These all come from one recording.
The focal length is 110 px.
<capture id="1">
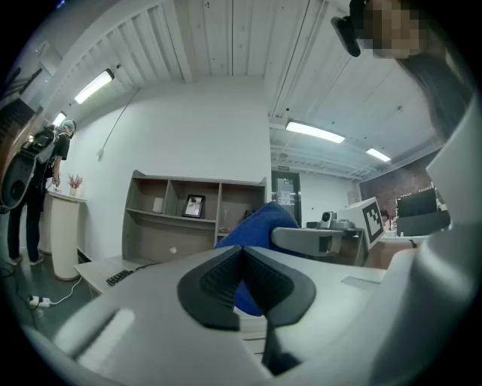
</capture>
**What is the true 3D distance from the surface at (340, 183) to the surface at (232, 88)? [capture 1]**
4.97 metres

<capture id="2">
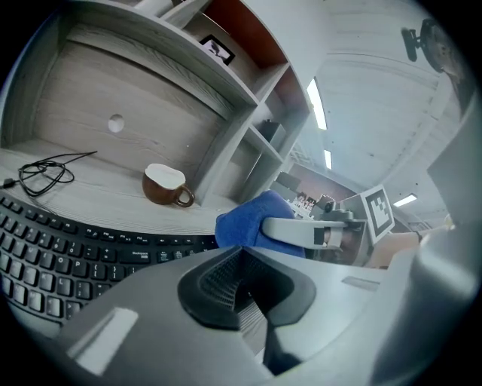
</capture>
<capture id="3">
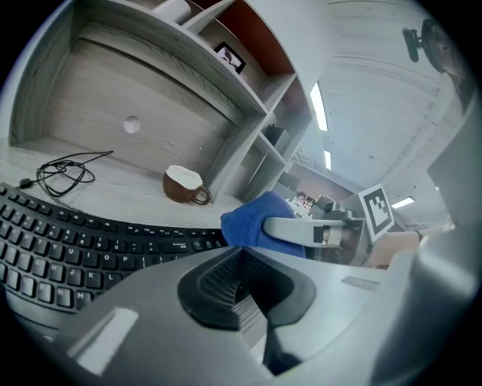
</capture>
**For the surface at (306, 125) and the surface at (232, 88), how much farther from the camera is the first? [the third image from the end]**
0.44 metres

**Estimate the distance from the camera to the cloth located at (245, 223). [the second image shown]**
0.14 metres

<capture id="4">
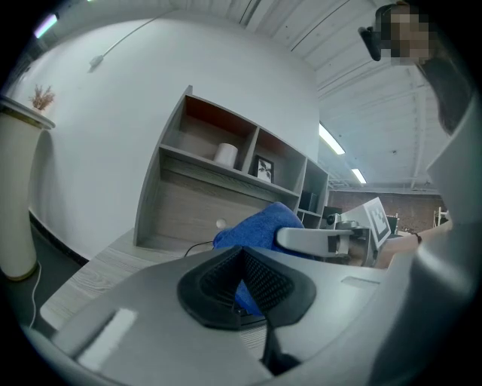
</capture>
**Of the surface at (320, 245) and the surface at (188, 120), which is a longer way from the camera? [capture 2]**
the surface at (188, 120)

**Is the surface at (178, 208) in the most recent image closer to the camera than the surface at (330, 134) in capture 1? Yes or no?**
yes

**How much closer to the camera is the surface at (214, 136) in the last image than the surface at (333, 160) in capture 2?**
2.88 metres

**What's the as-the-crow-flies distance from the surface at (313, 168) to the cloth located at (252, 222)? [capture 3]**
5.79 metres

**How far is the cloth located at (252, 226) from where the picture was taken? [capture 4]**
0.14 metres

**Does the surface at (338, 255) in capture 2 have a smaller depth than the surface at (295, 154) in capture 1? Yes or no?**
yes

